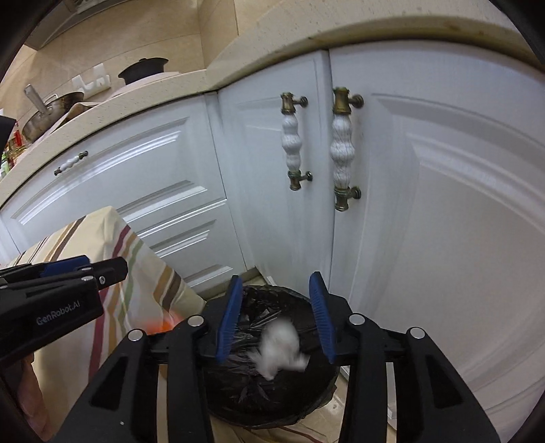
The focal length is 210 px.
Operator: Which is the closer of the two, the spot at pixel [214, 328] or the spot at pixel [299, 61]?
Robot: The spot at pixel [214, 328] is closer to the camera.
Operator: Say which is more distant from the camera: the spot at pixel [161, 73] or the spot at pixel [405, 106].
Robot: My answer is the spot at pixel [161, 73].
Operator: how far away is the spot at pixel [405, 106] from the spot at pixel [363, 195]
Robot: My estimate is 9.9 centimetres.
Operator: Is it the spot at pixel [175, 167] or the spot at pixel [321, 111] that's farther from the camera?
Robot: The spot at pixel [175, 167] is more distant.
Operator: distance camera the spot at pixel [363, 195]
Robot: 19.4 centimetres from the camera.
